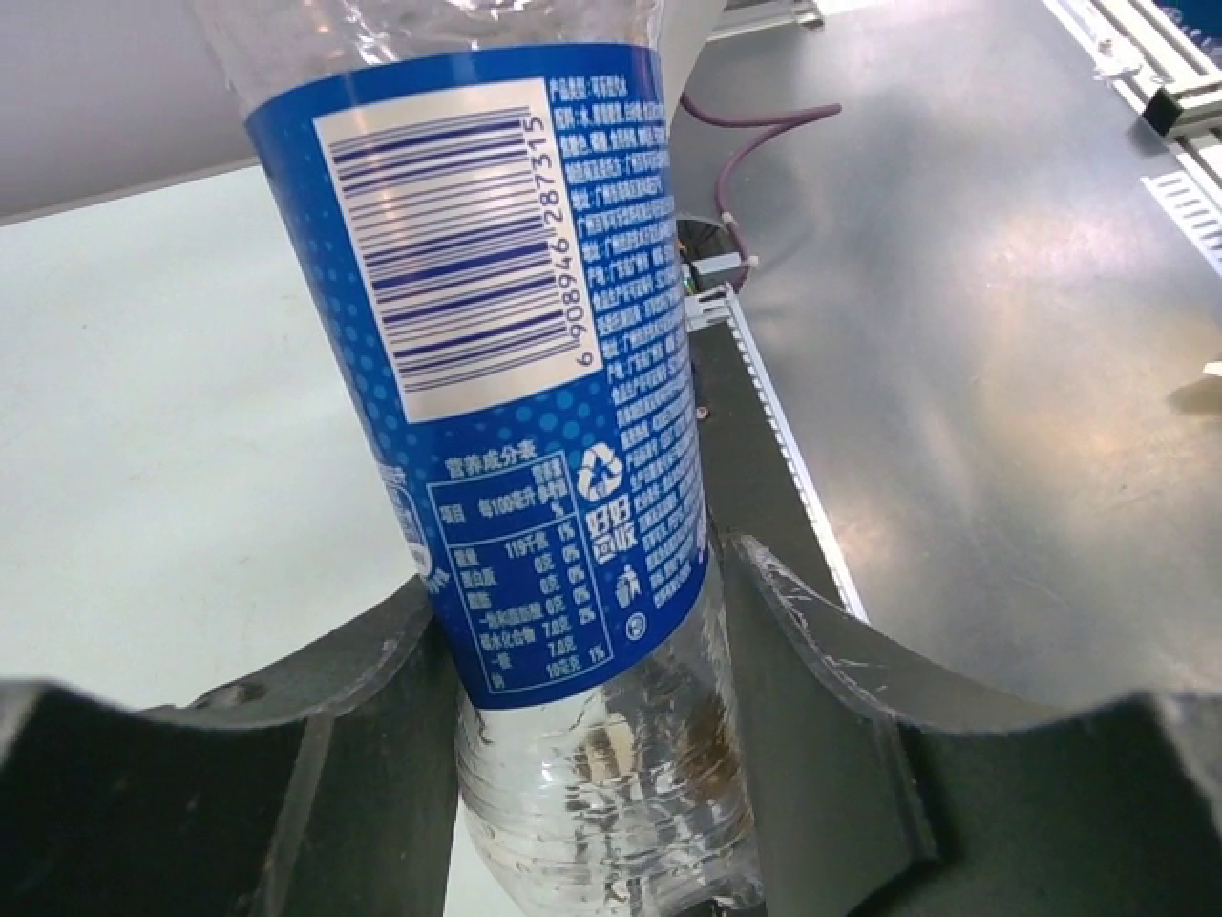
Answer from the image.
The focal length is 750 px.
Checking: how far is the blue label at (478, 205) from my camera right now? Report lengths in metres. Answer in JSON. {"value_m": 0.081}
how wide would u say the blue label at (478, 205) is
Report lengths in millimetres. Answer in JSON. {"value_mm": 46}
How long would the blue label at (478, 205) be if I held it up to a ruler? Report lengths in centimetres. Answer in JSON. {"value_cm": 7.9}
